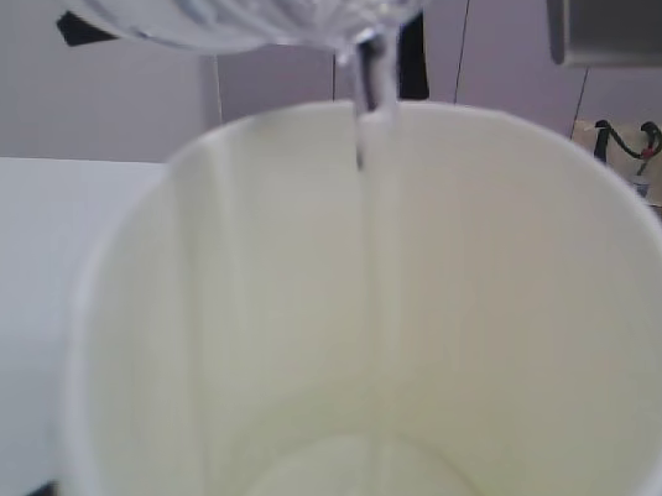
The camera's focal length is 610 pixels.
- which one is more distant the surface at <484, 20> or the surface at <47, 102>
- The surface at <484, 20>.
- I'd like the distance from the camera to the surface at <176, 67>. (Unit: centimetres)
- 155 cm.
- How far is the surface at <47, 102> away from the surface at <484, 20>, in centimetres?
- 128 cm.
- Estimate how far the surface at <234, 110> lies from the surface at <176, 67> in the physical scene. (Unit: centimetres)
- 49 cm.
- How far is the surface at <644, 125> from me, looking through this camera, in centimetres?
- 201 cm.
- How far does the surface at <660, 139> lie from the point of view of this shot, in centimetres?
- 201 cm.
- Estimate, in the real 3D scene, the distance from the surface at <660, 139> to the surface at <93, 69>. (Unit: centimetres)
- 177 cm.
